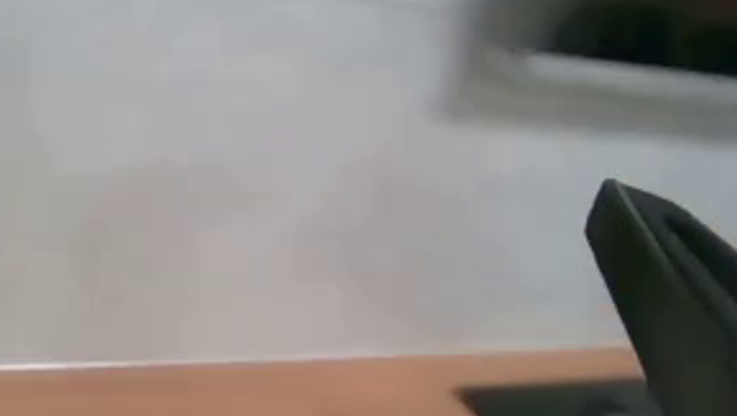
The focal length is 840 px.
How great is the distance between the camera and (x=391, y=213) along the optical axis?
0.957 m

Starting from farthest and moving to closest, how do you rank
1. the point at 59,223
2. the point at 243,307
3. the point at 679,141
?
the point at 679,141 > the point at 243,307 > the point at 59,223

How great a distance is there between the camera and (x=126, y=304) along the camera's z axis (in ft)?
2.781

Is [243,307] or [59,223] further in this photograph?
[243,307]

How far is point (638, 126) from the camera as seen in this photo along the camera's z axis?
108.2cm

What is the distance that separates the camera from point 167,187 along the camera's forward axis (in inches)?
31.64

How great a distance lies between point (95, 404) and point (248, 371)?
0.188 m

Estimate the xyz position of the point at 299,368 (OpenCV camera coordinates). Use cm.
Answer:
(-8.1, 18.3, 93.9)

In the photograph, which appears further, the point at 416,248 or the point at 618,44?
the point at 416,248

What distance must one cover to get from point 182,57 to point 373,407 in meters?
0.434

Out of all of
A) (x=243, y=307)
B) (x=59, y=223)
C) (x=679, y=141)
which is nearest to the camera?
(x=59, y=223)

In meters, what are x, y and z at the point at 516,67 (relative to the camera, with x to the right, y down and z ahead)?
(0.133, -0.130, 0.821)

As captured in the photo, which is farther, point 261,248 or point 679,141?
point 679,141

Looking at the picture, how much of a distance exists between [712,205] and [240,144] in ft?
2.362

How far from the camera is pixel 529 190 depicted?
104.6 cm

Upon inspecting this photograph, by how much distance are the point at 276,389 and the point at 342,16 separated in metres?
0.392

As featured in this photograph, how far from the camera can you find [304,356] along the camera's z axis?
3.302 ft

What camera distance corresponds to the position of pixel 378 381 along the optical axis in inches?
38.34

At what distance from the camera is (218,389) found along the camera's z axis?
2.781ft

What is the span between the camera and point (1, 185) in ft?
2.357

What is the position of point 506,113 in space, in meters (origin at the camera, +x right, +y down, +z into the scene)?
(0.146, -0.103, 0.966)

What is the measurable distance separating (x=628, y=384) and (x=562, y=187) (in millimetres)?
287

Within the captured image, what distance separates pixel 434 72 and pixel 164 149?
0.293m
